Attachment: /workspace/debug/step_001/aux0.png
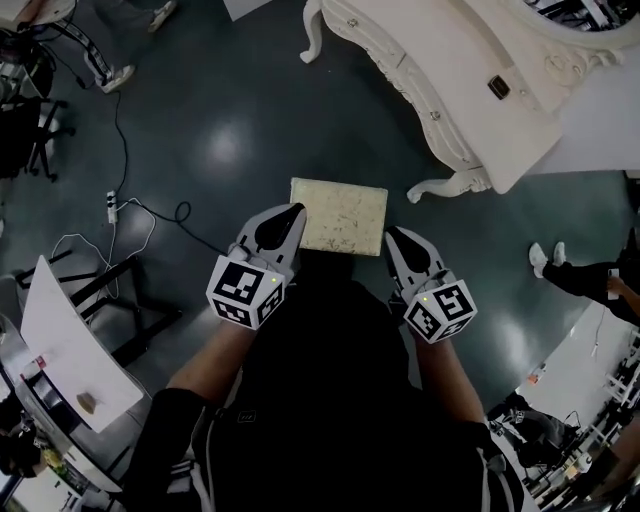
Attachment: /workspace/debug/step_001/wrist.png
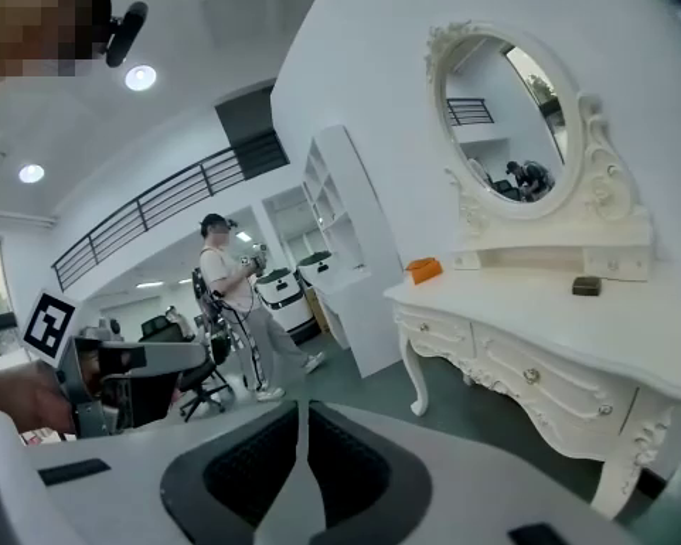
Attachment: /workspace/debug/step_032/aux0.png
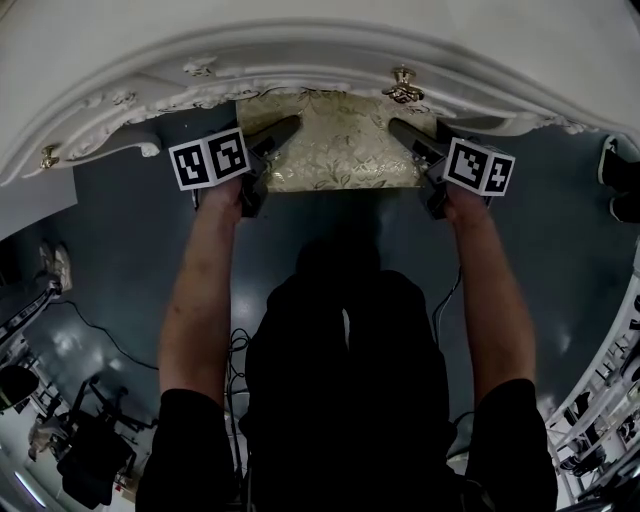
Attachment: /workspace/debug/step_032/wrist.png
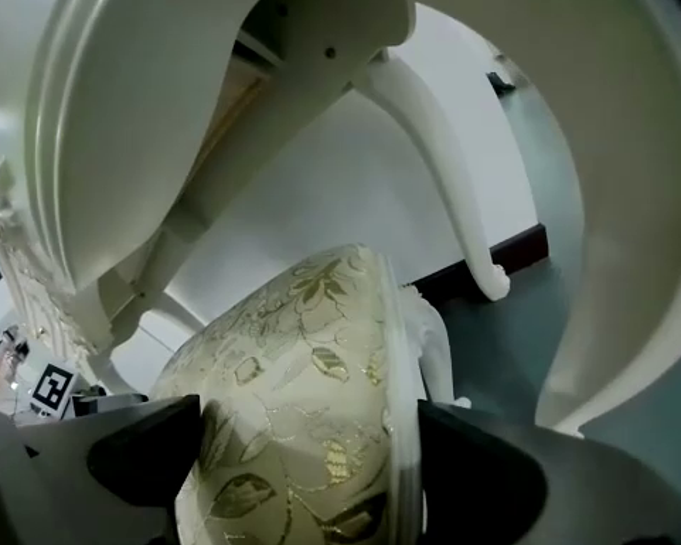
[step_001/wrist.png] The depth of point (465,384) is 3.7 ft.
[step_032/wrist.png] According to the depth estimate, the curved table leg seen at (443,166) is 1.0 ft from the camera.
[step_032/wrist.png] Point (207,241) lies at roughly 1.8 ft from the camera.
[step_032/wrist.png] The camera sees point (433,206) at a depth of 1.5 ft.
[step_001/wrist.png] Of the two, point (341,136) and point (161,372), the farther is point (341,136).
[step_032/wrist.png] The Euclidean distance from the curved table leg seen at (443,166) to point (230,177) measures 1.3 ft.
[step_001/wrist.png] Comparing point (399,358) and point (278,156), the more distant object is point (278,156).
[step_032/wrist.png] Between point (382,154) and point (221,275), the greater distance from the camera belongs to point (221,275).
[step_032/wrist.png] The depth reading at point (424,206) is 1.5 ft.
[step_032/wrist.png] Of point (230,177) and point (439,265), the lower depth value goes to point (230,177).
